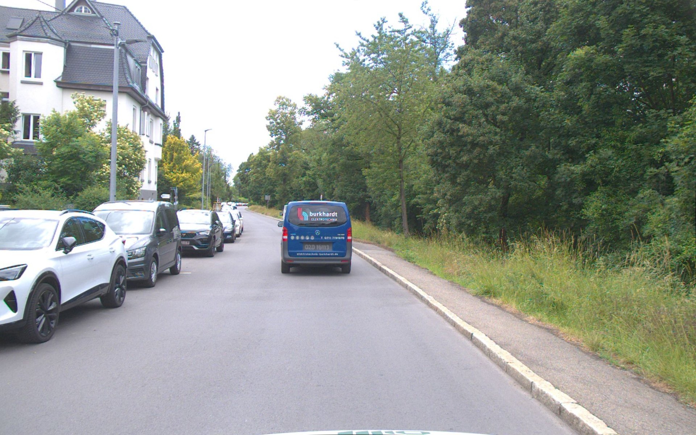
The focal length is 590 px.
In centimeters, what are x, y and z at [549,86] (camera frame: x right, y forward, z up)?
(723, 2158, 448)

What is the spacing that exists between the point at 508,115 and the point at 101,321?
1762 centimetres

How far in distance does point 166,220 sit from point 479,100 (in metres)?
11.8

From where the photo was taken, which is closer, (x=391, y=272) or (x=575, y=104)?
(x=391, y=272)

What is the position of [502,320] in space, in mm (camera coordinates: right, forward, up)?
(1934, 7585, -1320)

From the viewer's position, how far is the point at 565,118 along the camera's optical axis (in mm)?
18664

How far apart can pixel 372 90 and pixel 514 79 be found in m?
18.6

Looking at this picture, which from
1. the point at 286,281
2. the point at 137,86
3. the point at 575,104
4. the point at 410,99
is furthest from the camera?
the point at 137,86

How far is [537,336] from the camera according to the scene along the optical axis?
6778 millimetres

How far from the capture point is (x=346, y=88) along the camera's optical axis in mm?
36831

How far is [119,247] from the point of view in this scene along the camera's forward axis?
9837 mm

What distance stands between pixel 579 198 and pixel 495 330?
1441cm

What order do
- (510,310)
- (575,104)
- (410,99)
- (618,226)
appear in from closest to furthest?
(510,310), (618,226), (575,104), (410,99)

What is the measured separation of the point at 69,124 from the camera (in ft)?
94.5

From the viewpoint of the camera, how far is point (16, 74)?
39293 millimetres

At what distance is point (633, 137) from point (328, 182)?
60533mm

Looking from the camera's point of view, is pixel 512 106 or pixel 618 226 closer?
pixel 618 226

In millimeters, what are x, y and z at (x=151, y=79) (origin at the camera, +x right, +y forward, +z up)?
(-16851, 48846, 10730)

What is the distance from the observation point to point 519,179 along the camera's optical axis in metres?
19.9

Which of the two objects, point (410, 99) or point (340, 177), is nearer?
point (410, 99)

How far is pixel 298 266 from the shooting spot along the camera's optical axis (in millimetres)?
15638

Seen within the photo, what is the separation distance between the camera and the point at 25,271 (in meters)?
6.54

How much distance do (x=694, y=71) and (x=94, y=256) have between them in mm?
15932
